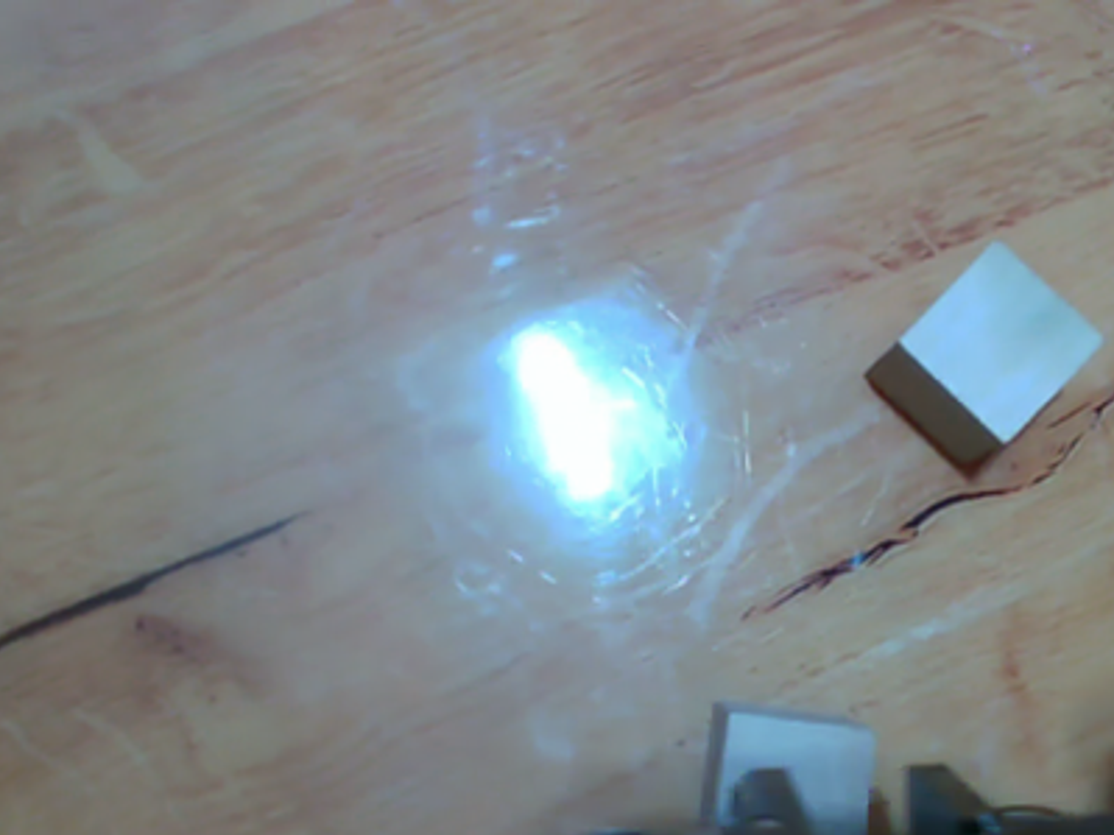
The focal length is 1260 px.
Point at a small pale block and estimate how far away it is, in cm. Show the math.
Pixel: (998, 344)
Opposite edges: (919, 426), (1052, 290)
Apparent size = √((1052 - 919)² + (426 - 290)²) = 190 px
Physical size ≈ 3.9 cm
Depth = focal length · physical size / apparent size = 1260 · 3.9 / 190 = 25.9 cm
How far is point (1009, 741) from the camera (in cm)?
27.6
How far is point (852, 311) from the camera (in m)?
0.283
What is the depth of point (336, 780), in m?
0.271
